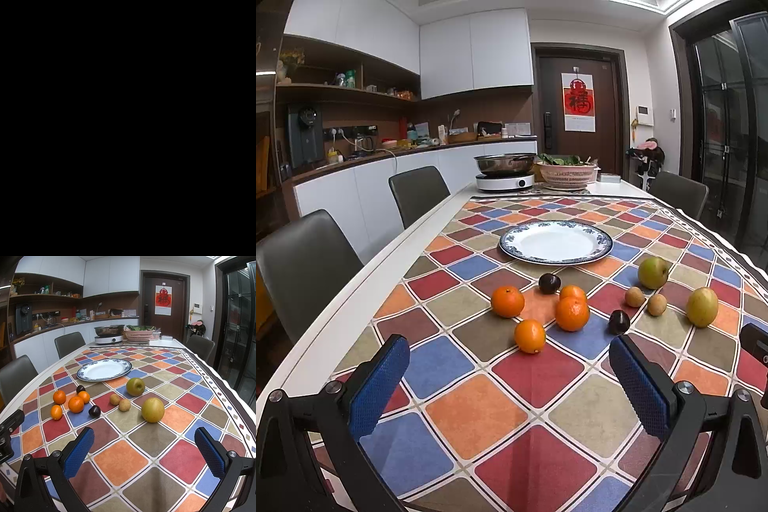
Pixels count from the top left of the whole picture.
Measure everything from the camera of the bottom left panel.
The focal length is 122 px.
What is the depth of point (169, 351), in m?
0.710
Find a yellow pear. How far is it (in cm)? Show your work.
Position in the image: (152, 409)
Edges: (153, 397), (153, 422)
Size in pixels = 422 - 397 = 25 px
Physical size ≈ 5.0 cm
Depth = focal length × physical size / size in pixels = 122 × 5.0 / 25 = 24.4 cm
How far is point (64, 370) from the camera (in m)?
0.467
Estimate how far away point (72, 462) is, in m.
0.064
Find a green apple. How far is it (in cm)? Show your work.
Position in the image: (135, 386)
Edges: (125, 387), (145, 387)
Size in pixels = 145 - 125 = 20 px
Physical size ≈ 4.9 cm
Depth = focal length × physical size / size in pixels = 122 × 4.9 / 20 = 29.9 cm
